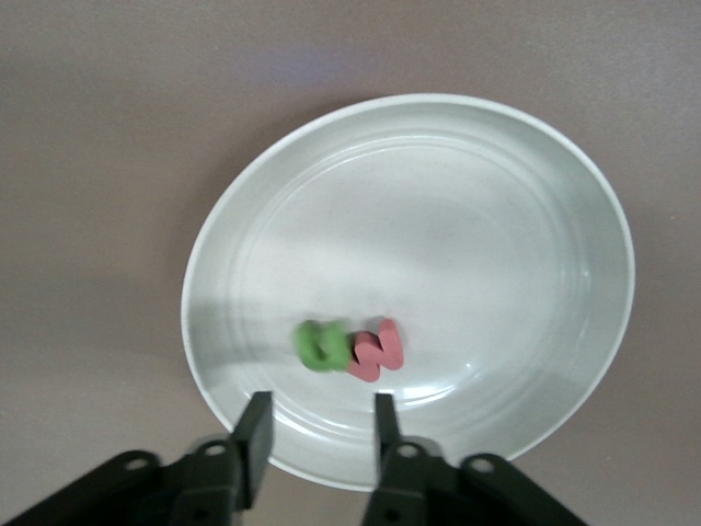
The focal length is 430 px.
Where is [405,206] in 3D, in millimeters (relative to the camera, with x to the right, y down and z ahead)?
(23, -25, 182)

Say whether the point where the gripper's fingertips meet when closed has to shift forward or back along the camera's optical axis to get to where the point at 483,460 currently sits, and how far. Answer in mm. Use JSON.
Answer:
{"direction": "back", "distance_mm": 56}

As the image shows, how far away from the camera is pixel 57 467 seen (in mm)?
235

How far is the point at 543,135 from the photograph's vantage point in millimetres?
156

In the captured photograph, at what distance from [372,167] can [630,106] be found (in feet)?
0.369

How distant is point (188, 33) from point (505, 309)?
0.592ft

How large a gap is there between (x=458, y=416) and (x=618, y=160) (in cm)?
14.9

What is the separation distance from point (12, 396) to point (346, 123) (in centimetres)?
21.7

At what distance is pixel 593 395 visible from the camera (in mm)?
240

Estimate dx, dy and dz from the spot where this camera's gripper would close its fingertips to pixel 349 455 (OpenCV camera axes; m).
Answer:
(0.009, 0.043, 0.065)

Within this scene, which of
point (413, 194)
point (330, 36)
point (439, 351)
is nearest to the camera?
point (330, 36)

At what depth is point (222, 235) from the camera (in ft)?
0.556

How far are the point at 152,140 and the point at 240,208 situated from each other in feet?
0.152

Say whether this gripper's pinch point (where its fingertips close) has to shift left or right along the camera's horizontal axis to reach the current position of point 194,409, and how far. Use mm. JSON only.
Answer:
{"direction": "left", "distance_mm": 74}

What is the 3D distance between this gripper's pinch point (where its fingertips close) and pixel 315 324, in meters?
0.050

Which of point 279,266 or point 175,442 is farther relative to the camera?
point 175,442

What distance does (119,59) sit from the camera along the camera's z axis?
15.8 centimetres

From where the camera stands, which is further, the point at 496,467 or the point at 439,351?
the point at 439,351

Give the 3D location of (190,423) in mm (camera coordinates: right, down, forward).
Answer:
(-89, 86, 229)

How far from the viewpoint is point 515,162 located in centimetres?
17.2

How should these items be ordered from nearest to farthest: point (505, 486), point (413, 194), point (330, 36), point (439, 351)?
point (505, 486)
point (330, 36)
point (413, 194)
point (439, 351)

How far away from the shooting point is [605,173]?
0.188m

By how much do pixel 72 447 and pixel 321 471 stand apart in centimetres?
13.8

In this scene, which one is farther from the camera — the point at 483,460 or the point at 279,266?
the point at 279,266

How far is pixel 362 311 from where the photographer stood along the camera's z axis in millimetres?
202

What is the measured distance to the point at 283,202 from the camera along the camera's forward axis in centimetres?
17.4

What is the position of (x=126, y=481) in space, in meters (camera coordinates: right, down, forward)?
(-0.054, 0.052, 0.100)
